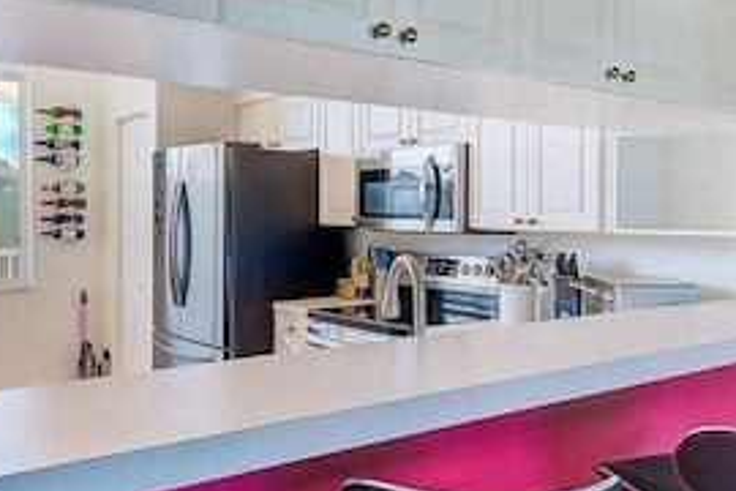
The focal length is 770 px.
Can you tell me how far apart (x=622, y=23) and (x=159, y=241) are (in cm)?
304

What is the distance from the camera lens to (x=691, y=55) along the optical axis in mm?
2295

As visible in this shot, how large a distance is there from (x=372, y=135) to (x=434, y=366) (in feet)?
7.70

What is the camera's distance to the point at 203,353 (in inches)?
159

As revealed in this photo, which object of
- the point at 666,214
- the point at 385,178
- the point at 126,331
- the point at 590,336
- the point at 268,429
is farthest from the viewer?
the point at 126,331

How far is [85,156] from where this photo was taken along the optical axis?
16.5 feet

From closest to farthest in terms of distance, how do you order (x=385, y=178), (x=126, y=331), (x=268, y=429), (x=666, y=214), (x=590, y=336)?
1. (x=268, y=429)
2. (x=590, y=336)
3. (x=666, y=214)
4. (x=385, y=178)
5. (x=126, y=331)

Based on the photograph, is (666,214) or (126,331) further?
(126,331)

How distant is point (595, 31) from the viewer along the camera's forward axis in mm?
1995

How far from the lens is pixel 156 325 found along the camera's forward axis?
441cm

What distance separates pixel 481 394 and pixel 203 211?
9.02 feet

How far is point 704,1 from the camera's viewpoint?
2.35m

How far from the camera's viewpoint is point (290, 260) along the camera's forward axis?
4107 millimetres

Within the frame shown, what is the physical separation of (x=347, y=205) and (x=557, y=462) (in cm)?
230

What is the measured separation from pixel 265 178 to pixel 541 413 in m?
2.35

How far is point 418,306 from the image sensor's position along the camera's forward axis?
91.7 inches

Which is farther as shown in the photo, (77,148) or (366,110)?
(77,148)

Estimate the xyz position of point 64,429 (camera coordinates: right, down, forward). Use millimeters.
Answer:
(-476, 286, 1171)

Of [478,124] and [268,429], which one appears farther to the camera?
[478,124]

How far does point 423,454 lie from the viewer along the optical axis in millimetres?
1706

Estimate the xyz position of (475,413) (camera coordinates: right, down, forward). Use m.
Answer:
(0.20, 0.33, 1.54)

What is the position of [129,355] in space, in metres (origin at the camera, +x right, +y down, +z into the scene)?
(-1.57, 0.72, 4.93)

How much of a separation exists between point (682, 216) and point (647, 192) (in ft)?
0.66
